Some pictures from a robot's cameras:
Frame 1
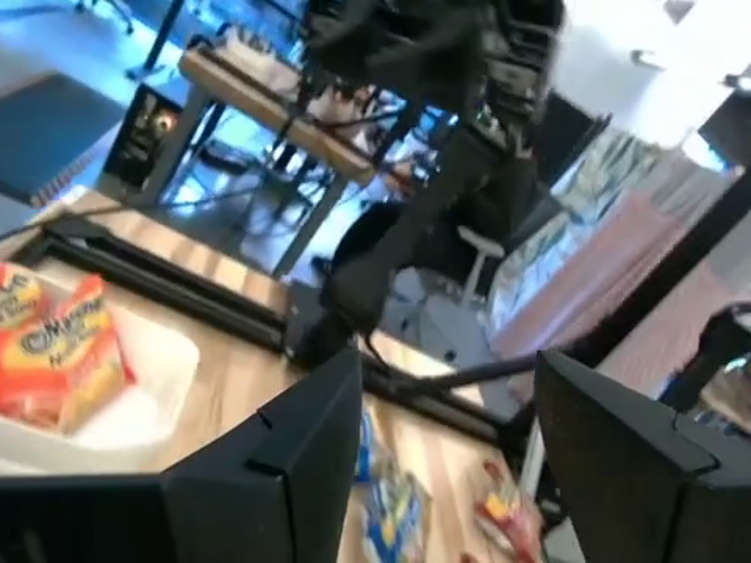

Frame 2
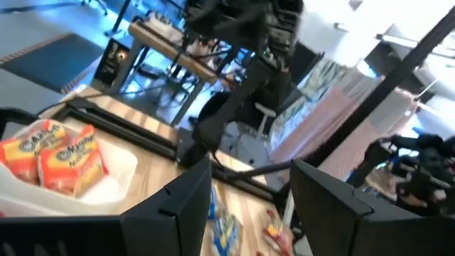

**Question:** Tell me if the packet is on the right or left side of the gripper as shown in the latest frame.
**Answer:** left

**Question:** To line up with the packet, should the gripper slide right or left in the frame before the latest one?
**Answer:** left

